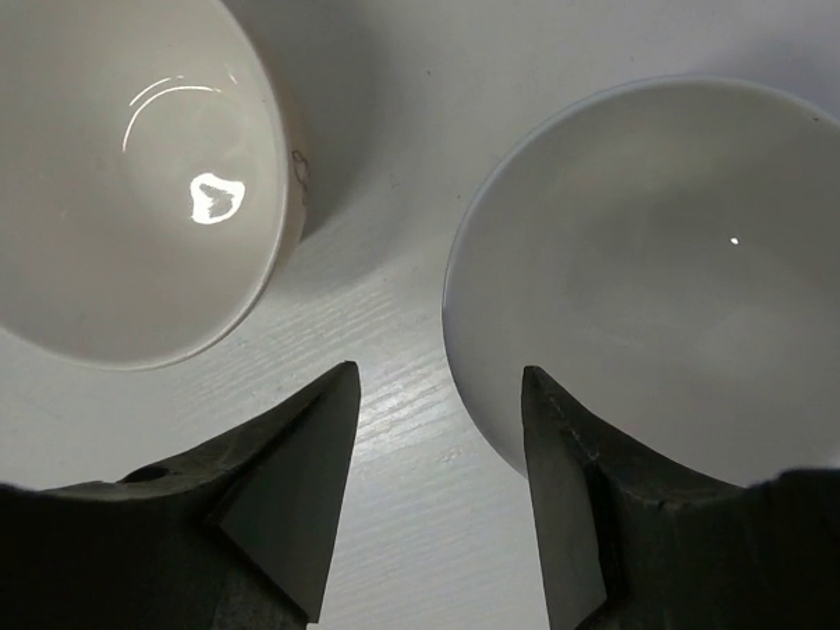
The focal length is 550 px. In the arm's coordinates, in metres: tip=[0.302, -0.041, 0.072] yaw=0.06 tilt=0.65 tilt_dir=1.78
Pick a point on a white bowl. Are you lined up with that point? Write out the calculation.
White bowl: at (676, 250)
Spot straight below the gripper: (463, 319)
Error right in the image ≈ 0.076 m
Error up in the image ≈ 0.029 m
Image right, in the arm's axes = (cos(yaw), sin(yaw)) = (cos(0.06), sin(0.06)) = (0.998, 0.060)
Image up, in the arm's axes = (-sin(yaw), cos(yaw)) = (-0.060, 0.998)
Move = error right × image right + error up × image up = 0.076 × (0.998, 0.060) + 0.029 × (-0.060, 0.998) = (0.074, 0.034) m
Goal = tip + move = (0.302, -0.041) + (0.074, 0.034) = (0.376, -0.007) m
Length of the move = √(0.074² + 0.034²) = 0.081 m
Lined up (within 0.02 m)? 0.081 ≥ 0.02, so no
